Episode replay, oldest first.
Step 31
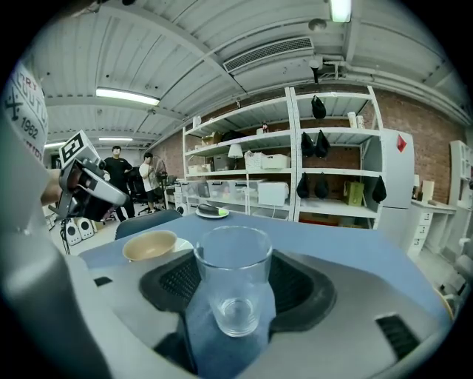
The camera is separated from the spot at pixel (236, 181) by 1.38 metres.
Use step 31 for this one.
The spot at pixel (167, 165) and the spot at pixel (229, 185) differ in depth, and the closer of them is the spot at pixel (229, 185).
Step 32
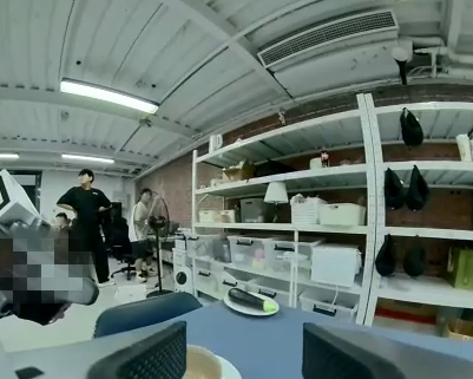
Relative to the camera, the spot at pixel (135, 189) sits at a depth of 5.38 metres.
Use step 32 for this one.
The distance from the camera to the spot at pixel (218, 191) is 2.10 metres.
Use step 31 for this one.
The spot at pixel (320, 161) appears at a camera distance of 1.39 metres.
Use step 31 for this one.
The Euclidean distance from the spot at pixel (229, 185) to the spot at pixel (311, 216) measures 1.30 metres.
